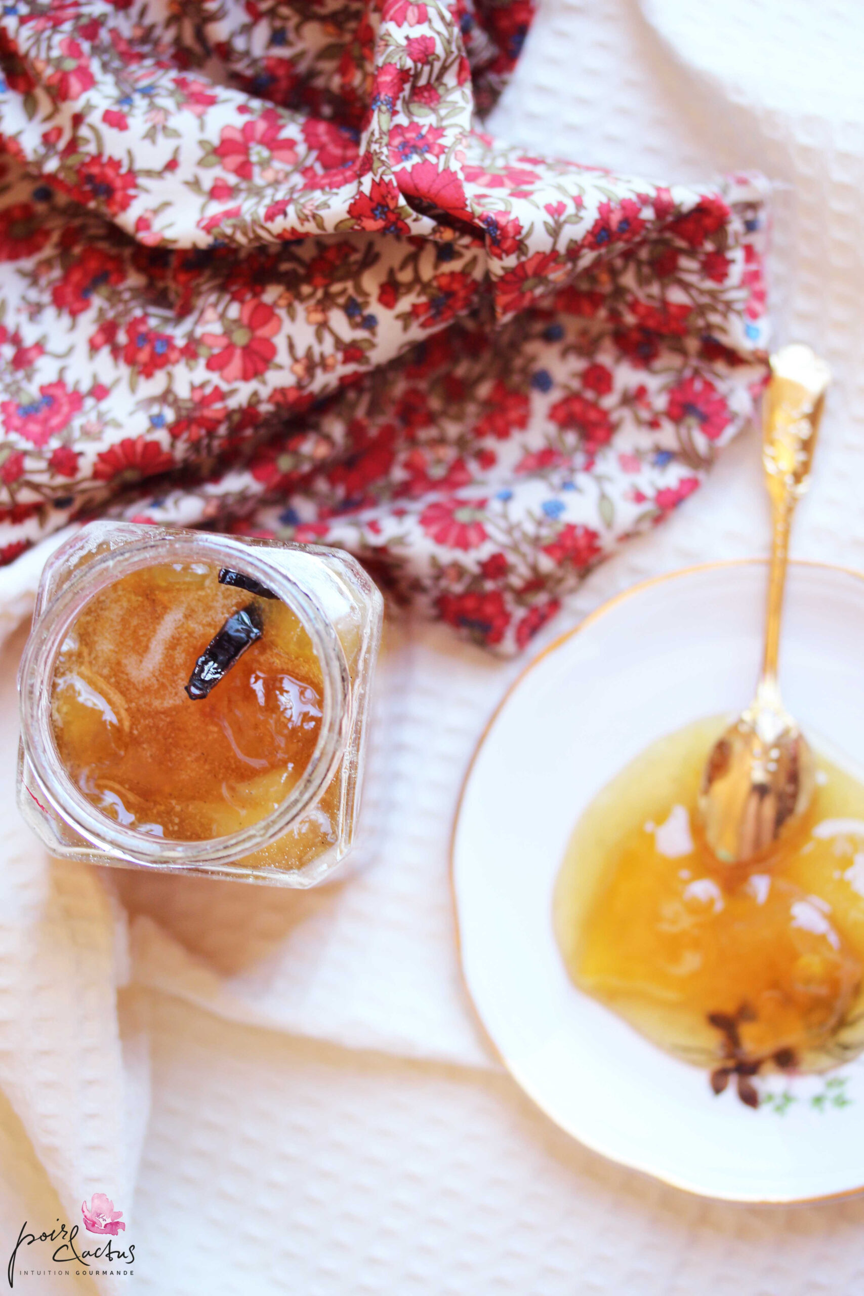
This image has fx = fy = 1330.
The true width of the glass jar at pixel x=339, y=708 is 0.076 metres.
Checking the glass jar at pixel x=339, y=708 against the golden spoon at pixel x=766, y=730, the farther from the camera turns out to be the golden spoon.
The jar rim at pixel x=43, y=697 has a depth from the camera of 0.283 metres.
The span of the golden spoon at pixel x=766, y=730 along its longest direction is 0.135 metres.
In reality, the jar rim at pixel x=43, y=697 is 0.069 metres wide.
